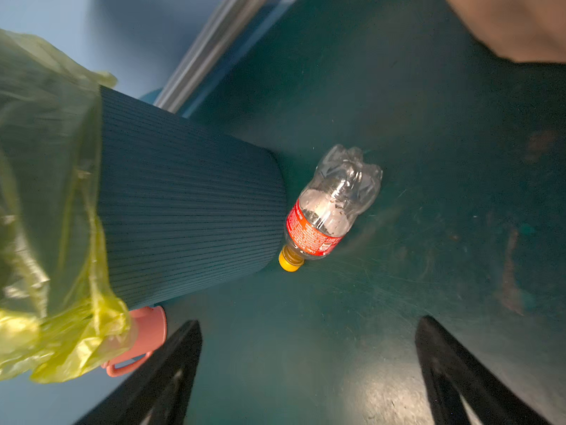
<question>Ranking the spot at 514,159 and the spot at 278,278 by distance from the camera, which comes out farther?</question>
<answer>the spot at 278,278</answer>
<question>Distance of the spot at 318,392 relative to the spot at 278,278?</question>
<answer>133 millimetres</answer>
<question>In this photo, does the spot at 318,392 lie less than 420 millimetres from the point the shot was taken from? Write 1 for yes and 0 for no.</question>
<answer>1</answer>
<question>Out of the spot at 489,343 and the spot at 228,200, which one is the farther away?</question>
<answer>the spot at 228,200</answer>
